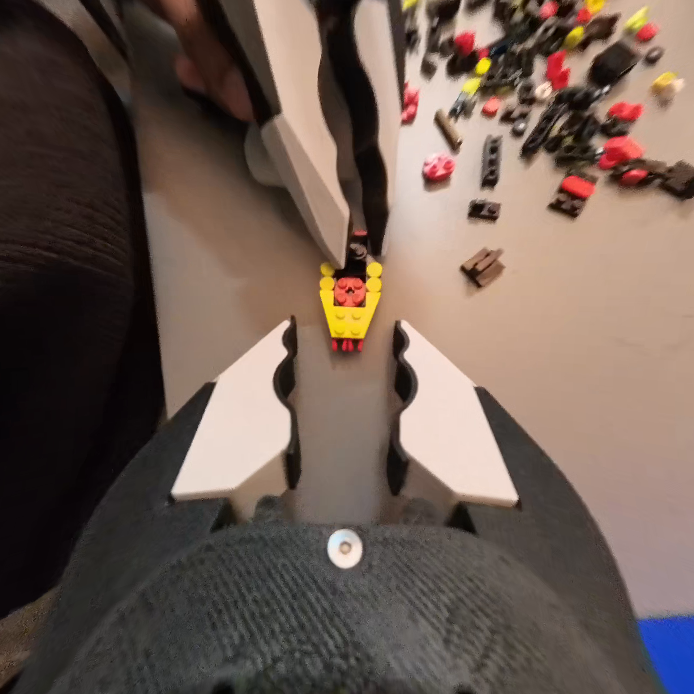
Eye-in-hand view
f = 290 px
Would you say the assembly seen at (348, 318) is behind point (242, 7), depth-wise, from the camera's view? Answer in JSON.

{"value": true}

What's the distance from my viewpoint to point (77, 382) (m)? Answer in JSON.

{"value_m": 0.15}

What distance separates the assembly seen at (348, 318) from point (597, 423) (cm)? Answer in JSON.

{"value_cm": 13}

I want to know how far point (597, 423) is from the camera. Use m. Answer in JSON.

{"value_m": 0.14}

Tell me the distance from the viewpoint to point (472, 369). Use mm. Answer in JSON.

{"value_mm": 151}

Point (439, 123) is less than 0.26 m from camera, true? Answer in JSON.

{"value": true}

